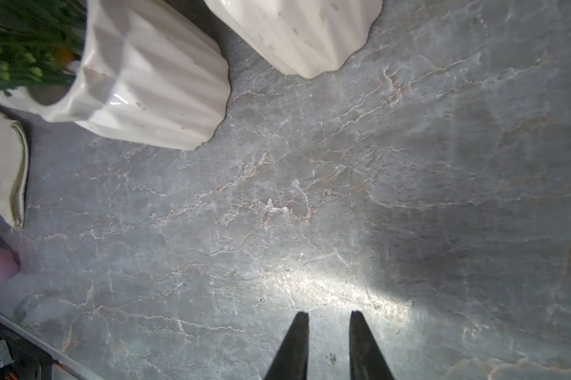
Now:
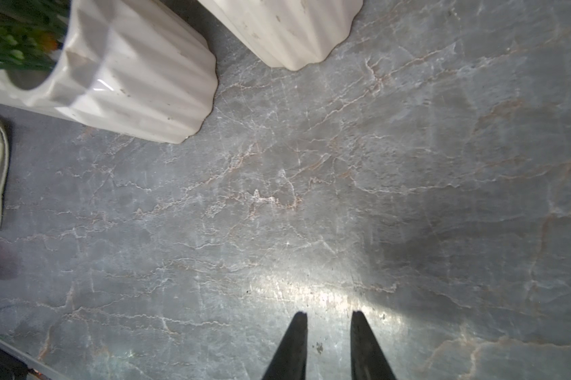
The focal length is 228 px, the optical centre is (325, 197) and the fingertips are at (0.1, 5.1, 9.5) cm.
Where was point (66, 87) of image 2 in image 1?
[84, 103]
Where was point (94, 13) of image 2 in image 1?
[110, 28]
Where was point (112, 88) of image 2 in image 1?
[127, 102]
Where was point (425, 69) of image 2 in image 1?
[447, 80]
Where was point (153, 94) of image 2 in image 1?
[167, 105]
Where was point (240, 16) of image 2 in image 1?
[256, 29]
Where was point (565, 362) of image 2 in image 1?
out of view
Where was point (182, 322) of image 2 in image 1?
[198, 325]
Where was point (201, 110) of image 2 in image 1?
[214, 118]
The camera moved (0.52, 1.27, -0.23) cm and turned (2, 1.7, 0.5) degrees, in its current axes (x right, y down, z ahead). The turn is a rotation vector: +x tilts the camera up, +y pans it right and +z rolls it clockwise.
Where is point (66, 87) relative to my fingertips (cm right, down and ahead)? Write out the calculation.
Same point in image 1: (84, 103)
Lens distortion: small
Corrected for the turn = (84, 103) rotated by (-2, -1.7, -0.5) degrees = (72, 111)
Shift in y = 111 - 87 = 24 px
Pixels from centre = 111 - 197 = -86 px
Depth = (focal length * move down - pixels from centre * move ahead) / shift = (228 * 1.27 - (-86) * (-0.23)) / 24 = (289.56 - 19.78) / 24 = 269.78 / 24 = 11.2 cm
Right of the camera ≈ -12.8 cm
Down from the camera ≈ -5.0 cm
From the fingertips = (right, down, depth) - fingertips = (-12.8, -5.0, 11.2) - (0.1, 5.1, 9.5) = (-12.9, -10.1, 1.7) cm
Would closing now pinch that exact spot? no
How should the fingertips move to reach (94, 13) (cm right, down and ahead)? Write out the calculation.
Same point in image 1: (110, 28)
Lens distortion: small, but non-square pixels can throw off triangulation
Depth ≈ 11.0 cm
Right of the camera ≈ -11.2 cm
Down from the camera ≈ -8.3 cm
From the fingertips = (right, down, depth) - fingertips = (-11.2, -8.3, 11.0) - (0.1, 5.1, 9.5) = (-11.3, -13.4, 1.5) cm
Would closing now pinch that exact spot? no
